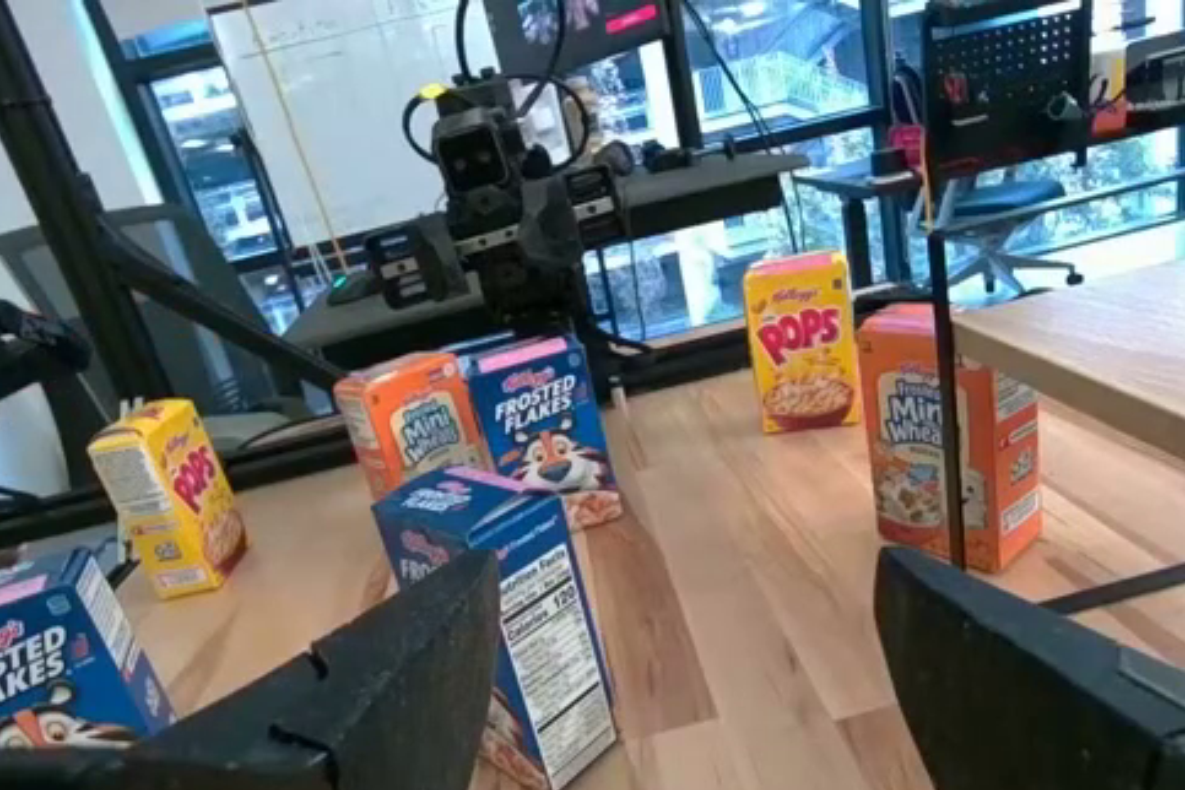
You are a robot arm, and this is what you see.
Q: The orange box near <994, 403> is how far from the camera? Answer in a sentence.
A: The orange box near <994, 403> sits 35.6 cm from the camera.
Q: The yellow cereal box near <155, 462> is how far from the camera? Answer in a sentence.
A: The yellow cereal box near <155, 462> sits 52.8 cm from the camera.
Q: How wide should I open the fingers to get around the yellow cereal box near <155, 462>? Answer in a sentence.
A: The yellow cereal box near <155, 462> measures 7.6 cm across.
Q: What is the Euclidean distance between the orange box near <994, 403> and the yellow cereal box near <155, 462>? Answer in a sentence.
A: From the orange box near <994, 403> to the yellow cereal box near <155, 462> it is 51.0 cm.
